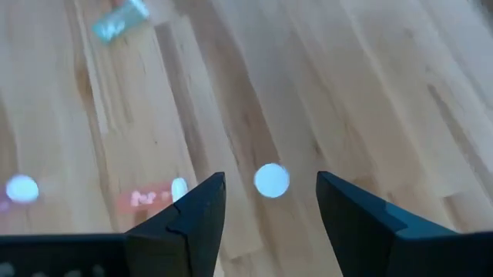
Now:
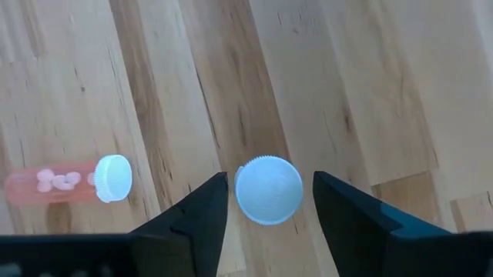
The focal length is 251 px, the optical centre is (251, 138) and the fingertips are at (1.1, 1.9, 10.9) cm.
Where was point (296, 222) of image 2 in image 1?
[292, 211]
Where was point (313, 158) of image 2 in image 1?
[299, 171]
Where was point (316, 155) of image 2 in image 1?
[302, 170]
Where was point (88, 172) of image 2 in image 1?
[160, 191]
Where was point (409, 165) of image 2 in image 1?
[359, 171]
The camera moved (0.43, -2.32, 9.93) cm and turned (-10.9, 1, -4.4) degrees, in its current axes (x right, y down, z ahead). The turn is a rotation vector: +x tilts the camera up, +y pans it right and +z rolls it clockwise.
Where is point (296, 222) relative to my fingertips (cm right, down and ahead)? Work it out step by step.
Same point in image 1: (292, 211)
Lens distortion: small
Corrected for the turn = (292, 211) rotated by (10.9, -1, 4.4) degrees = (282, 164)
Shift in y = 164 - 222 = -58 px
Pixels from centre = 164 - 138 = 26 px
Depth = (focal length · move down - pixels from centre · move ahead) / shift = (251 · (-2.32) - 26 · 9.93) / (-58) = (-582.32 - 258.18) / (-58) = -840.5 / (-58) = 14.5 cm
Right of the camera = (x - centre x) · depth / focal length = (296 - 251) · 14.5 / 251 = 2.6 cm
Down from the camera = (y - centre y) · depth / focal length = (222 - 138) · 14.5 / 251 = 4.9 cm
Offset = (right, down, depth) - fingertips = (2.6, 4.9, 14.5) - (1.1, 1.9, 10.9) = (1.5, 3.0, 3.6) cm
Between the fingers? no
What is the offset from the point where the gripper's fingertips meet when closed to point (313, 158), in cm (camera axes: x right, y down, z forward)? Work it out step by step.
Same point in image 1: (299, 171)
Lens distortion: small
Corrected for the turn = (299, 171) rotated by (10.9, -1, 4.4) degrees = (293, 126)
Shift in y = 126 - 158 = -32 px
Pixels from centre = 126 - 138 = -12 px
Depth = (focal length · move down - pixels from centre · move ahead) / shift = (251 · (-2.32) - (-12) · 9.93) / (-32) = (-582.32 - (-119.16)) / (-32) = -463.16 / (-32) = 14.5 cm
Right of the camera = (x - centre x) · depth / focal length = (313 - 251) · 14.5 / 251 = 3.6 cm
Down from the camera = (y - centre y) · depth / focal length = (158 - 138) · 14.5 / 251 = 1.2 cm
Offset = (right, down, depth) - fingertips = (3.6, 1.2, 14.5) - (1.1, 1.9, 10.9) = (2.5, -0.7, 3.6) cm
Between the fingers? no
